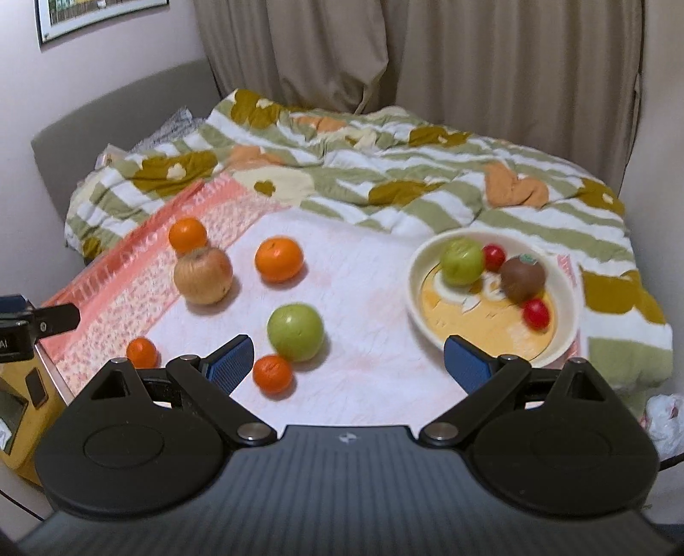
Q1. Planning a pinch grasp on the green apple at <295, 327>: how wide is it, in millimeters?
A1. Approx. 51 millimeters.

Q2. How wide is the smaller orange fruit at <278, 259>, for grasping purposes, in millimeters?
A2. Approx. 57 millimeters.

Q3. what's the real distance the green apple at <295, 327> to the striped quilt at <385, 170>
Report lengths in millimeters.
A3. Approx. 784 millimeters.

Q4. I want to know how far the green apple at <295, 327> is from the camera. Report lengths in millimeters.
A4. Approx. 277 millimeters.

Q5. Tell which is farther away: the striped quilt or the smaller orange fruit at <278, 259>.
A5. The striped quilt.

